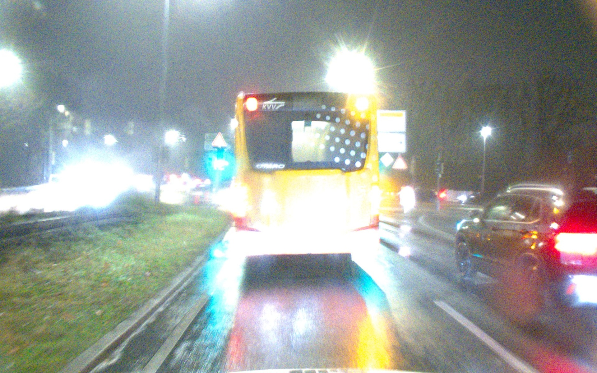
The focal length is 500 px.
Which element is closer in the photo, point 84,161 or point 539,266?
point 539,266

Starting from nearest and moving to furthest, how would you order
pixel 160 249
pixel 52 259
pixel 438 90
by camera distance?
pixel 52 259 < pixel 160 249 < pixel 438 90

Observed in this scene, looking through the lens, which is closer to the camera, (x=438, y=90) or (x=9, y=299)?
(x=9, y=299)

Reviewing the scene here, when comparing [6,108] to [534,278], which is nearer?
[534,278]

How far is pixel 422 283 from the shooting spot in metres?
7.89

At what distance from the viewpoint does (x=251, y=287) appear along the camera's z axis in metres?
7.59

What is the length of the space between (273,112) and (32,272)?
411 centimetres

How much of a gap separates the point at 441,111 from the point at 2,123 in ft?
104

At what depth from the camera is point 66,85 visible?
160 ft

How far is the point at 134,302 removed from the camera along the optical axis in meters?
6.07

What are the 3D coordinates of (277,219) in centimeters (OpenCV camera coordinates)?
(-41, 56, 808)

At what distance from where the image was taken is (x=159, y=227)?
46.5ft

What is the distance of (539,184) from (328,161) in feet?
10.2

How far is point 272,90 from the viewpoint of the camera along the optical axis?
8.05 meters

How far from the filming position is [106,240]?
9.97 meters

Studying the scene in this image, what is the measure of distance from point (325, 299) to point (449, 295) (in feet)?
6.55

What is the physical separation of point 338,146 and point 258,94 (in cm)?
152

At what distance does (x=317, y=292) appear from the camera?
788 cm

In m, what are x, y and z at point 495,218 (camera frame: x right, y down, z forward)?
(2.95, 0.52, 7.72)

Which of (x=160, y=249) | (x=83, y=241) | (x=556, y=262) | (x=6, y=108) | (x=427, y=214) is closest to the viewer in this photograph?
(x=556, y=262)

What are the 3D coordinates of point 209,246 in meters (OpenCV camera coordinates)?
(-2.20, 1.39, 11.68)

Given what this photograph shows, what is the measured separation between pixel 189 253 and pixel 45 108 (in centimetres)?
4547

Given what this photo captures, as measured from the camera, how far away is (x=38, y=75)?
47.3 m
